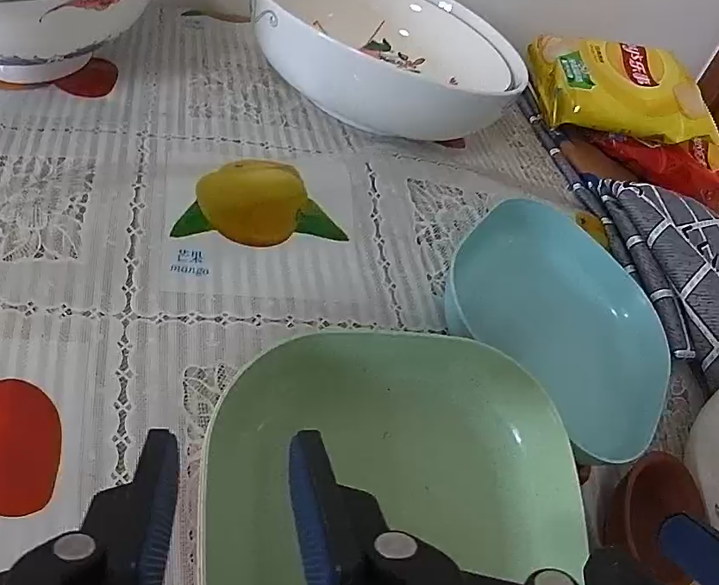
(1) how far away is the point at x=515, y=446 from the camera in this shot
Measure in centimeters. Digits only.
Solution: 21.0
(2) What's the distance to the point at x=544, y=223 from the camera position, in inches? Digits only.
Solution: 12.2
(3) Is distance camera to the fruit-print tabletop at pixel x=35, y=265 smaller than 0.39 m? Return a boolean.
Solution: True
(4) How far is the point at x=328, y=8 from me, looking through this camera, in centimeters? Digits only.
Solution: 37.3
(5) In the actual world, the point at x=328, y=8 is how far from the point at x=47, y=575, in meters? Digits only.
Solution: 0.409
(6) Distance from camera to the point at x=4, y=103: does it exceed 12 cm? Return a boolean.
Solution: True
